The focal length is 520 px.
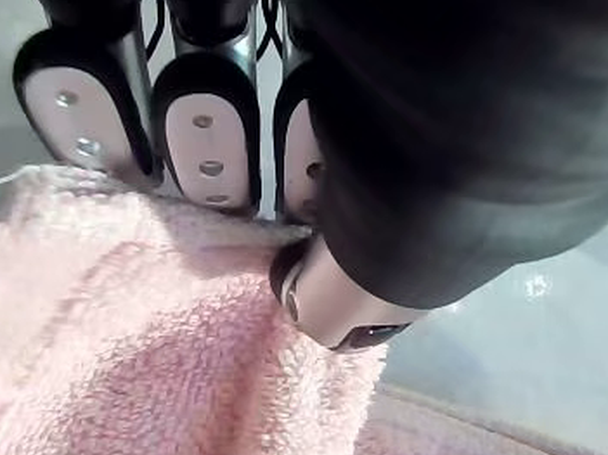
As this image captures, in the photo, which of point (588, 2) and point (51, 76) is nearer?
point (588, 2)

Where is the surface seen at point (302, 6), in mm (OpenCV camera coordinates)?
(0, -26, 63)

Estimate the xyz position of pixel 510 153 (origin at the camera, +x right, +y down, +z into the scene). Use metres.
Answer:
(0.021, -0.008, 0.053)

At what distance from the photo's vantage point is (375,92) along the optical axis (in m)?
0.06

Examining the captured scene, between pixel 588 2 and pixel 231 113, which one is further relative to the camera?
pixel 231 113

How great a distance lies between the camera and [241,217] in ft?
0.33

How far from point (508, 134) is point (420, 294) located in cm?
3.4

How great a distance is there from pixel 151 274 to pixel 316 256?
3.4 cm

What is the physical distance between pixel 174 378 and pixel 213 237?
0.090 feet

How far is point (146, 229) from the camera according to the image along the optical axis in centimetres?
10.1

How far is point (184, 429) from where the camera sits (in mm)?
98

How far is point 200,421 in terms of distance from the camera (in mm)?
98

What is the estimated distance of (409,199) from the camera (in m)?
0.07

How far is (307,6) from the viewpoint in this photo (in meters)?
0.06

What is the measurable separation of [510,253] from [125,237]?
69 mm

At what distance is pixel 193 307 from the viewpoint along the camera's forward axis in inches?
3.98

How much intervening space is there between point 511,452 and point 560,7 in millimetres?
106

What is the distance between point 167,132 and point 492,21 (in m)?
0.06

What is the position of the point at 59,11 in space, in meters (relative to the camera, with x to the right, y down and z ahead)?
(-0.037, -0.033, 0.083)

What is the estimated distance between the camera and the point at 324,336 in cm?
9.7

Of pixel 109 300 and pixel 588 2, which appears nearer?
pixel 588 2
